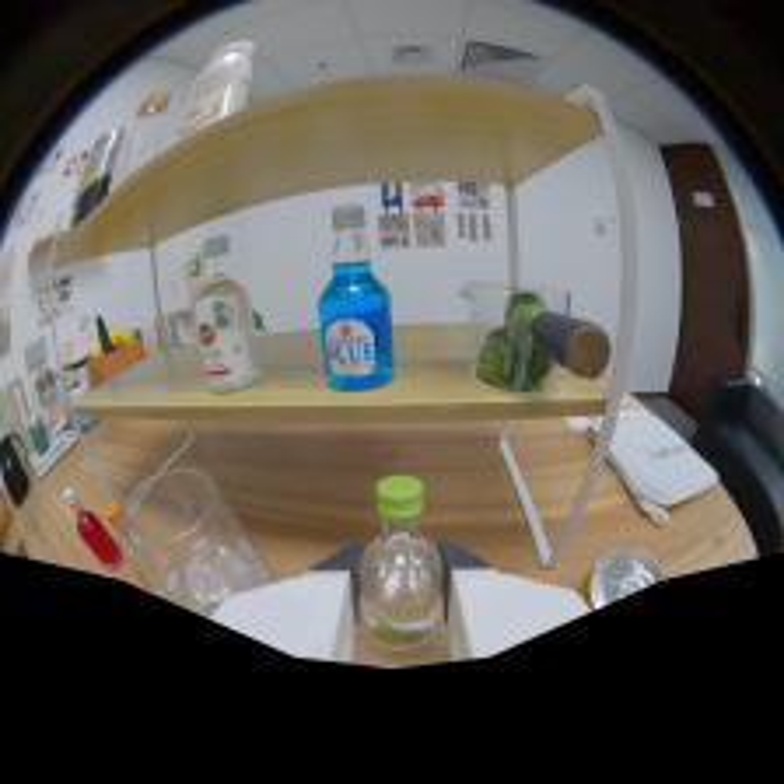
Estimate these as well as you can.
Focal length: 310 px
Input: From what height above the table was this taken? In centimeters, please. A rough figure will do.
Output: The camera is at 22 centimeters.
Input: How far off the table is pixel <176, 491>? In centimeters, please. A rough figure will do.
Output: Its height is 13 centimeters.
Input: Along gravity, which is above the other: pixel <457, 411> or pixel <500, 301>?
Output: It's pixel <500, 301>.
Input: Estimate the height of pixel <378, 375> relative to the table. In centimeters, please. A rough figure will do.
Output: Its height is 17 centimeters.
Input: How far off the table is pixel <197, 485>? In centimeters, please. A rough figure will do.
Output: Its height is 13 centimeters.
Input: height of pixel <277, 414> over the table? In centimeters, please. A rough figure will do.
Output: Its height is 15 centimeters.
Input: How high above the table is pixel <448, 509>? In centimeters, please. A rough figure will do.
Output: Its height is 0 centimeters.
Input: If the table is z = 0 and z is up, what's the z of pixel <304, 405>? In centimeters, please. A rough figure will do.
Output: Its height is 16 centimeters.
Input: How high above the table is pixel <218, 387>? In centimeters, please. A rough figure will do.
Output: It's 16 centimeters up.
